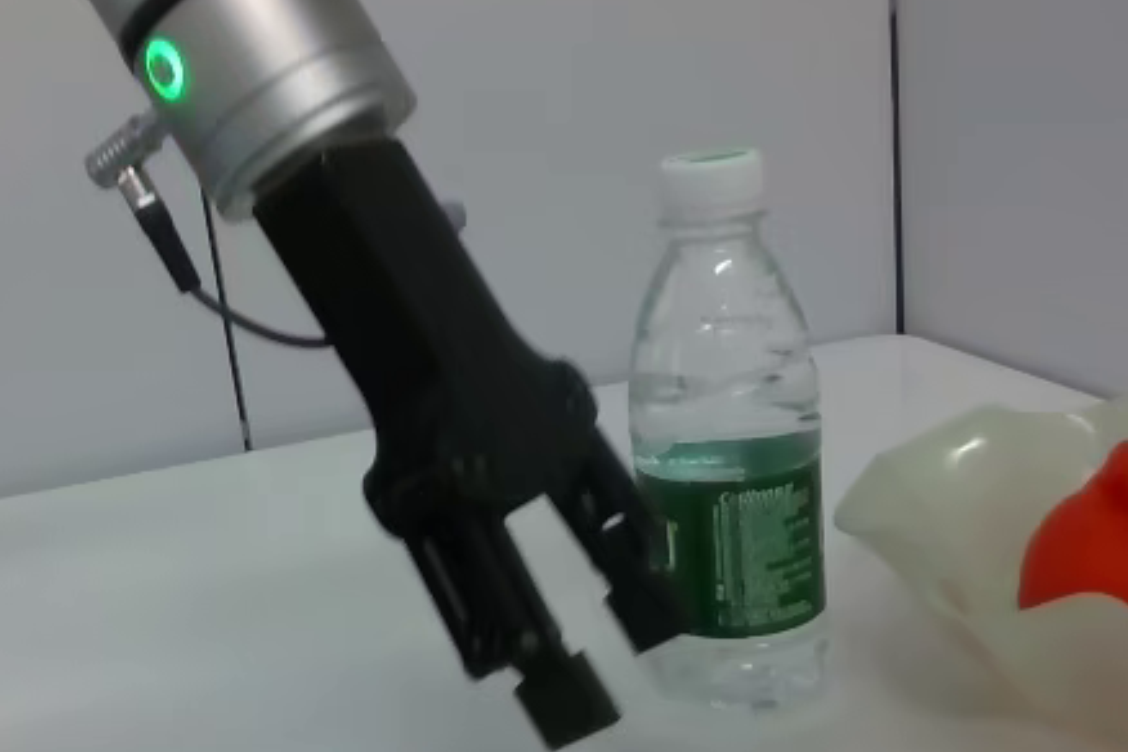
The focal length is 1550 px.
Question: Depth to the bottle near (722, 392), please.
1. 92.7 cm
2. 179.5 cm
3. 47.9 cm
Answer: 3

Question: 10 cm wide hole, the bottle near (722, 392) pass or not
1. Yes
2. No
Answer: 1

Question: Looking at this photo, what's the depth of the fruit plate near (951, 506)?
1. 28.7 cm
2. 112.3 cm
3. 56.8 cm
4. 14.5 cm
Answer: 3

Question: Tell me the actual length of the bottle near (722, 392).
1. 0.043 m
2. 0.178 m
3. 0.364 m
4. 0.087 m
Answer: 2

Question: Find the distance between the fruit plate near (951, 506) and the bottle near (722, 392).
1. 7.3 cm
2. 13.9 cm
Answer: 2

